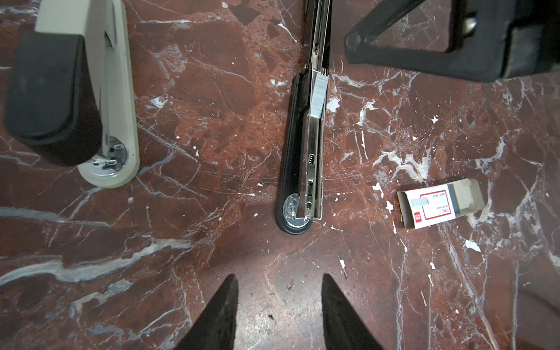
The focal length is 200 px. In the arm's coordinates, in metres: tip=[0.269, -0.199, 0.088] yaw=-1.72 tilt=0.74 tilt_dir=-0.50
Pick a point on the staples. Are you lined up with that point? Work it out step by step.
Staples: pixel (319, 97)
Spot straight below the gripper: (249, 258)
Offset right in the image ~ 0.055 m
Offset up in the image ~ 0.132 m
Image right, in the arm's axes = (cos(yaw), sin(yaw)) = (cos(-1.72), sin(-1.72)) = (-0.149, -0.989)
Image up, in the arm's axes = (-sin(yaw), cos(yaw)) = (0.989, -0.149)
Move = offset right * image right + offset up * image up = 0.055 * (-0.149, -0.989) + 0.132 * (0.989, -0.149) = (0.122, -0.074) m
New position = tip + move = (0.269, -0.199) + (0.122, -0.074) = (0.391, -0.273) m
Distance to move = sqrt(0.122**2 + (-0.074)**2) = 0.143 m
Lined up (within 0.02 m)? 0.143 >= 0.02, so no
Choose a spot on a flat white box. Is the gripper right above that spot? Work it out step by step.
Flat white box: pixel (439, 206)
Spot straight below the gripper: (249, 258)
Offset right in the image ~ 0.217 m
Offset up in the image ~ 0.043 m
Image right, in the arm's axes = (cos(yaw), sin(yaw)) = (cos(-1.72), sin(-1.72)) = (-0.149, -0.989)
Image up, in the arm's axes = (-sin(yaw), cos(yaw)) = (0.989, -0.149)
Move = offset right * image right + offset up * image up = 0.217 * (-0.149, -0.989) + 0.043 * (0.989, -0.149) = (0.010, -0.221) m
New position = tip + move = (0.269, -0.199) + (0.010, -0.221) = (0.279, -0.420) m
Distance to move = sqrt(0.010**2 + (-0.221)**2) = 0.221 m
Lined up (within 0.02 m)? 0.221 >= 0.02, so no
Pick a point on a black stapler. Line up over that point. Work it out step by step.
Black stapler: pixel (291, 152)
Spot straight below the gripper: (249, 258)
Offset right in the image ~ 0.035 m
Offset up in the image ~ 0.088 m
Image right, in the arm's axes = (cos(yaw), sin(yaw)) = (cos(-1.72), sin(-1.72)) = (-0.149, -0.989)
Image up, in the arm's axes = (-sin(yaw), cos(yaw)) = (0.989, -0.149)
Move = offset right * image right + offset up * image up = 0.035 * (-0.149, -0.989) + 0.088 * (0.989, -0.149) = (0.082, -0.048) m
New position = tip + move = (0.269, -0.199) + (0.082, -0.048) = (0.351, -0.247) m
Distance to move = sqrt(0.082**2 + (-0.048)**2) = 0.095 m
Lined up before moving (within 0.02 m)? 0.095 >= 0.02, so no
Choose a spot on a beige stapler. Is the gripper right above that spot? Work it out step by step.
Beige stapler: pixel (76, 90)
Spot straight below the gripper: (249, 258)
Offset right in the image ~ -0.101 m
Offset up in the image ~ 0.090 m
Image right, in the arm's axes = (cos(yaw), sin(yaw)) = (cos(-1.72), sin(-1.72)) = (-0.149, -0.989)
Image up, in the arm's axes = (-sin(yaw), cos(yaw)) = (0.989, -0.149)
Move = offset right * image right + offset up * image up = -0.101 * (-0.149, -0.989) + 0.090 * (0.989, -0.149) = (0.104, 0.086) m
New position = tip + move = (0.269, -0.199) + (0.104, 0.086) = (0.373, -0.113) m
Distance to move = sqrt(0.104**2 + 0.086**2) = 0.135 m
Lined up (within 0.02 m)? 0.135 >= 0.02, so no
